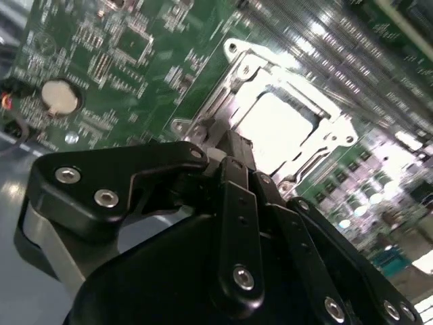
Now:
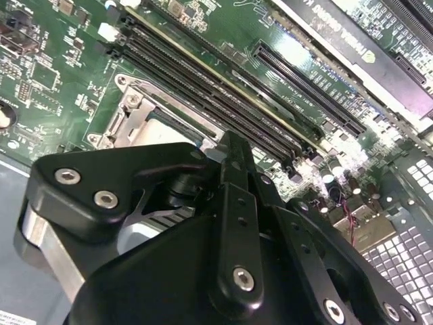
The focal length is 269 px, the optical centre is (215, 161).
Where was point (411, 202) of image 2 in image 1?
out of view
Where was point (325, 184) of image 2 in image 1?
out of view
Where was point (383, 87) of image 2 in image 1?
out of view
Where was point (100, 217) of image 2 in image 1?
on the gripper
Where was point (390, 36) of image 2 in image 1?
out of view
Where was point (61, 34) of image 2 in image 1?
out of view
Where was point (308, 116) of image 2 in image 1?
out of view
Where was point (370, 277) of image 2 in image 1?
on the gripper
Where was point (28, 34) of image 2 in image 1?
out of view
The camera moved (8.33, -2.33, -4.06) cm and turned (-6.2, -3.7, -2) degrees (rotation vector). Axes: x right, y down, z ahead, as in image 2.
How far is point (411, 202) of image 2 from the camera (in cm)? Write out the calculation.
Same point in image 1: out of view, so can't triangulate
Depth by eye ≈ 18.9 cm
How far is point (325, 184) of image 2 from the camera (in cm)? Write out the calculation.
Same point in image 1: out of view, so can't triangulate
Depth by eye ≈ 21.5 cm
